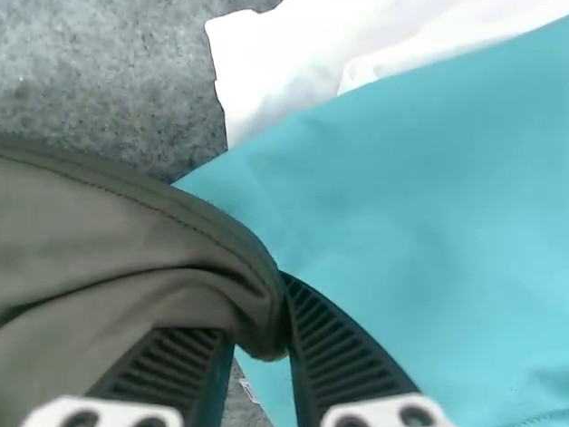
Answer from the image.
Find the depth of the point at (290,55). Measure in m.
About 0.146 m.
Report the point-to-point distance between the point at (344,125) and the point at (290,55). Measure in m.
About 0.032 m.
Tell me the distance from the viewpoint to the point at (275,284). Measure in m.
About 0.109 m.
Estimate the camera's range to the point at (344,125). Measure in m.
About 0.143 m.
